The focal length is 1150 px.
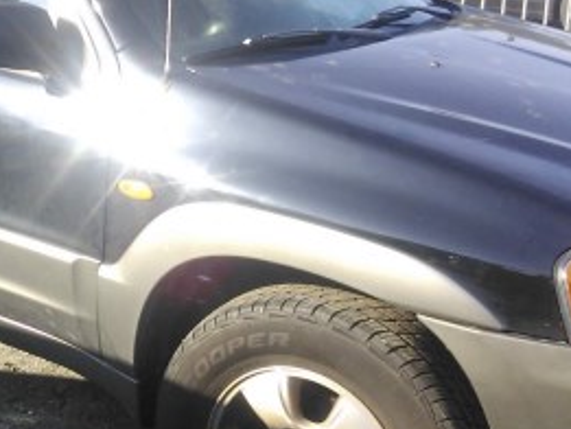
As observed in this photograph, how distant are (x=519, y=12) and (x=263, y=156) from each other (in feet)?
30.4

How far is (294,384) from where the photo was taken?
2.79 meters

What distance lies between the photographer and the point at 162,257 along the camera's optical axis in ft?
9.37

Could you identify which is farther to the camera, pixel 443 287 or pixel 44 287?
pixel 44 287

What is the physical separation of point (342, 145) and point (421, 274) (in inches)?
14.6

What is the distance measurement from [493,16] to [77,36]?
1.73 metres

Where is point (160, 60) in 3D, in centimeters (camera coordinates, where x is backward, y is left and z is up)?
(-297, 32, 40)

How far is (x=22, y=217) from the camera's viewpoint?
3.11m

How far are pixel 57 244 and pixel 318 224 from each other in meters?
0.81

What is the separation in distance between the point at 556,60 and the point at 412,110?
0.89 m

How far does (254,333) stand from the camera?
2745 millimetres

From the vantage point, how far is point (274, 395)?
9.18 ft

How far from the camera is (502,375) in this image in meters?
2.53

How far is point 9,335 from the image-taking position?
131 inches

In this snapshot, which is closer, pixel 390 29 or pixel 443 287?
pixel 443 287

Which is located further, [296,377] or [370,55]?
[370,55]

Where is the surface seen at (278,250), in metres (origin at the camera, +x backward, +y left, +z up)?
(-2.68, 0.02, -0.08)

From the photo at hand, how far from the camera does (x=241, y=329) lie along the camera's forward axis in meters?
2.76

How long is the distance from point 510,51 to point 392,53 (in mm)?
461

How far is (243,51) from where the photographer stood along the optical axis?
3149 millimetres

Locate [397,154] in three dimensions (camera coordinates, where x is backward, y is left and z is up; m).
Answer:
(-2.67, -0.25, 0.14)
